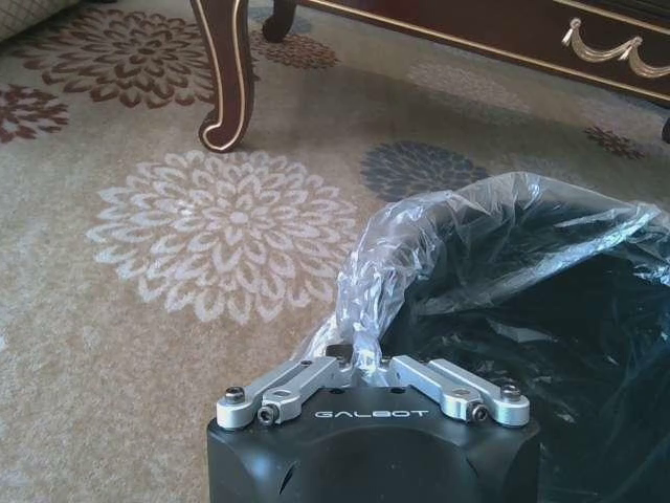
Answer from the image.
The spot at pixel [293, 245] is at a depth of 705 mm.
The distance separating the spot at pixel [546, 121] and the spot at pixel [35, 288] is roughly 1519 mm.
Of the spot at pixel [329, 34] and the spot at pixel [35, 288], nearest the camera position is the spot at pixel [35, 288].
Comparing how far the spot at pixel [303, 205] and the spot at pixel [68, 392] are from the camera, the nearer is the spot at pixel [68, 392].
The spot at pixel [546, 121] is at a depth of 1418 mm.
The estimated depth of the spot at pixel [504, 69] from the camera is 1722 mm.
